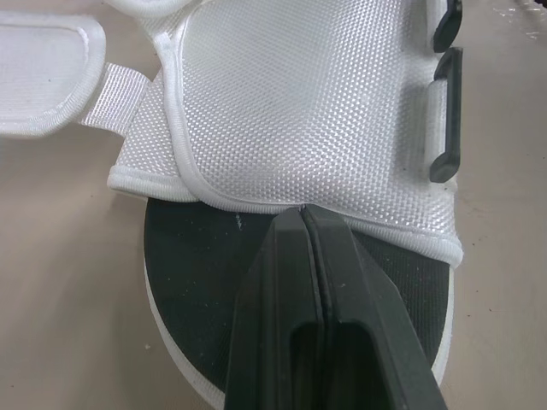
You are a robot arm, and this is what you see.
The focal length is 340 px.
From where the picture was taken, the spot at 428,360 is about 8.4 cm away.
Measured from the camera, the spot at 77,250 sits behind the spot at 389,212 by 4.3 cm.
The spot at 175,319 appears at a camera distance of 9.3 cm.
